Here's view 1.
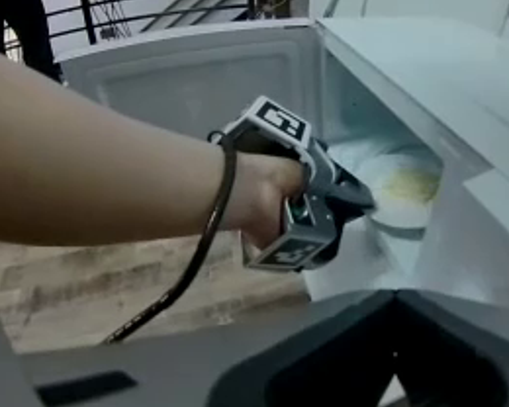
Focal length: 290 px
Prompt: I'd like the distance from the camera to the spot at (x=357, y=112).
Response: 0.448 metres, roughly.

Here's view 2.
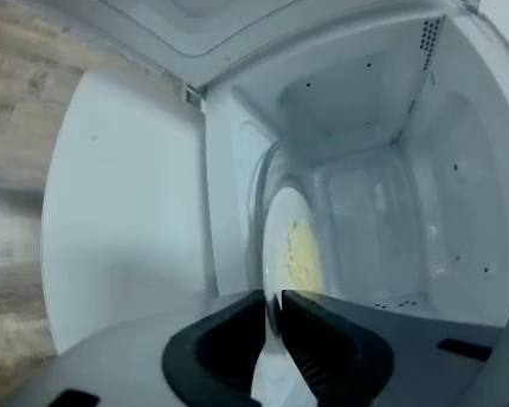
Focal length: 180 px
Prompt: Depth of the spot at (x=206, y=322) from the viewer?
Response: Estimated at 0.068 metres.

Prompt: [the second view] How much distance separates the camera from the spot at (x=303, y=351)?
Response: The depth is 0.077 metres.

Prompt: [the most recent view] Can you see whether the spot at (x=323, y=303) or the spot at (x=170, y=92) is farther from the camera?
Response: Looks like the spot at (x=170, y=92).

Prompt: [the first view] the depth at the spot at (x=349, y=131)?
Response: 0.473 metres or so.

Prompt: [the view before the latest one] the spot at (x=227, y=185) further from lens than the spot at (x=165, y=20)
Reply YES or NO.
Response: NO

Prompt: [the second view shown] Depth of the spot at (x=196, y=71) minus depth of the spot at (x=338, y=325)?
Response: Just about 0.069 metres.

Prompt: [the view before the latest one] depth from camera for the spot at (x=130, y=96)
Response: 0.408 metres from the camera.

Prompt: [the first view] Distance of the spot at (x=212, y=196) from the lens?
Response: 0.232 metres from the camera.

